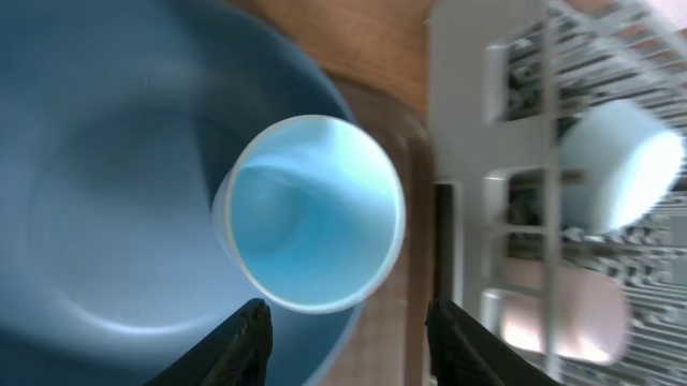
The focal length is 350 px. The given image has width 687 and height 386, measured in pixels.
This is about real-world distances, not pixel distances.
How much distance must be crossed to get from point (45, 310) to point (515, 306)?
255 millimetres

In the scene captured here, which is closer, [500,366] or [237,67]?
[500,366]

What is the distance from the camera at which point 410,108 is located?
27.5cm

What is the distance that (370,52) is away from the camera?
26.7 centimetres

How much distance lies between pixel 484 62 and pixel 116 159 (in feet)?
0.805

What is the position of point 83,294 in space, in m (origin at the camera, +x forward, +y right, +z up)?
(0.164, -0.125, -0.048)

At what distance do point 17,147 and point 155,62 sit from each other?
0.072 metres

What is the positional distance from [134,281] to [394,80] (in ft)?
0.731

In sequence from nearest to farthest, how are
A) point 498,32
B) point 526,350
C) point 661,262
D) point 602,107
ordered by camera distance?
point 526,350 → point 498,32 → point 602,107 → point 661,262

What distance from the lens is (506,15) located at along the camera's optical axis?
249 mm

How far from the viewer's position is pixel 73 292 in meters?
0.162

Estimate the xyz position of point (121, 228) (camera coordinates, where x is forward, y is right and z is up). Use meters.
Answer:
(0.174, -0.113, -0.018)

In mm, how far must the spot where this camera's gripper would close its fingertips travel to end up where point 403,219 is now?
70

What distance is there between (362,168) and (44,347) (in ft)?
0.527

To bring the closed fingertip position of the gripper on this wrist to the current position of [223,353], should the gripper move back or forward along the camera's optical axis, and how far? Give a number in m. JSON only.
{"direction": "back", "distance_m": 0.028}

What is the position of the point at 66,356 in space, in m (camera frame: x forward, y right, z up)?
(0.154, -0.125, -0.073)

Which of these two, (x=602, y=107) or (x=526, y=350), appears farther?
(x=602, y=107)

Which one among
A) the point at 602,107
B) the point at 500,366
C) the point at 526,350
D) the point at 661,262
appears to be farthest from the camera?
the point at 661,262

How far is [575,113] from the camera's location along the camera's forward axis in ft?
0.906

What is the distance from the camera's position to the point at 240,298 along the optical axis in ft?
0.662

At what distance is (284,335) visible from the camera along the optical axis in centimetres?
19.2

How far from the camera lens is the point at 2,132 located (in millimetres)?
151

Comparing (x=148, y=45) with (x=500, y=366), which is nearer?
(x=500, y=366)

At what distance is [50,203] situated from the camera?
0.160m

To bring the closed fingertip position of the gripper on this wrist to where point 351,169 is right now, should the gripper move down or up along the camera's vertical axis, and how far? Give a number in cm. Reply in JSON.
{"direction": "up", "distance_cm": 4.5}

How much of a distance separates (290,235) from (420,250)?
0.107 m

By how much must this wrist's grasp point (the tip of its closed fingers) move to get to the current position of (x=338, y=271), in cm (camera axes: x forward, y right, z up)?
(7.4, -0.3, -0.4)
